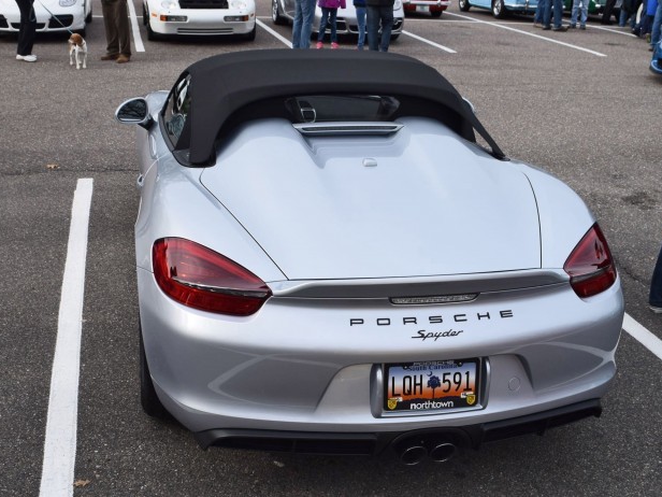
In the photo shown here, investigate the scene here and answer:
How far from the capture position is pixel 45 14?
41.8 ft

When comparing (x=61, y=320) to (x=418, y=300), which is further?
(x=61, y=320)

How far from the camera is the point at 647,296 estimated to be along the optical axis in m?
5.02

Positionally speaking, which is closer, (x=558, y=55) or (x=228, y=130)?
(x=228, y=130)

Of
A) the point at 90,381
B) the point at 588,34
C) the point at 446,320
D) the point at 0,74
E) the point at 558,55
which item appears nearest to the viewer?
the point at 446,320

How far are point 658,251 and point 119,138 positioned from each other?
4.68 metres

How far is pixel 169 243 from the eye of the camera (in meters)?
3.00

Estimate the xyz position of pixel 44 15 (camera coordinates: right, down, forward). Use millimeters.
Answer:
(-4113, -3343, 12740)

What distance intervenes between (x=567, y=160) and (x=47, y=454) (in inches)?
226

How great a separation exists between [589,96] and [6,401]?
28.8ft

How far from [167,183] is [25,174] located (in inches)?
149

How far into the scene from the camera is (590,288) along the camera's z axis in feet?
9.98

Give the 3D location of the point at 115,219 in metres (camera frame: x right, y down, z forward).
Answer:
(-1.43, -0.19, 5.89)

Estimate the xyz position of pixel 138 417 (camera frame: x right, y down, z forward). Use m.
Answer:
(-0.78, 0.68, 3.56)

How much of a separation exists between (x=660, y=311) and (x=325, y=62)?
2.29 meters

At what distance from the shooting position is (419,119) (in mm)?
3996

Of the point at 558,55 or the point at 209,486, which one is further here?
the point at 558,55

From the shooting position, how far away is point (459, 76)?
37.8 feet

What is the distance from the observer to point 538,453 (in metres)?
3.42

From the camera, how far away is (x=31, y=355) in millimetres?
4072

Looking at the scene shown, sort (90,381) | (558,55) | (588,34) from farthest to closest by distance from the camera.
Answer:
(588,34) → (558,55) → (90,381)

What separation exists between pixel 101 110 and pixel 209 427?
6.69 meters

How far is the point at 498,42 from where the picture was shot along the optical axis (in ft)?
49.4
